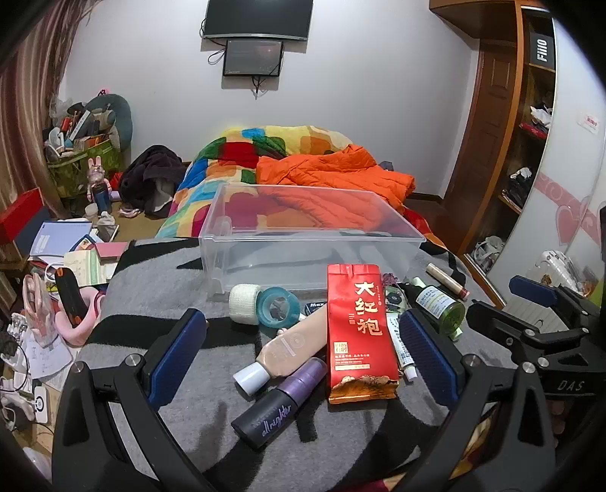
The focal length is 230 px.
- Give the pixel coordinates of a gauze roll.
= [244, 299]
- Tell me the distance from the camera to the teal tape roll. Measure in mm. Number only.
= 230
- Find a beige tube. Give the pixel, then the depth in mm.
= [292, 344], 181mm
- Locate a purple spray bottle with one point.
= [280, 405]
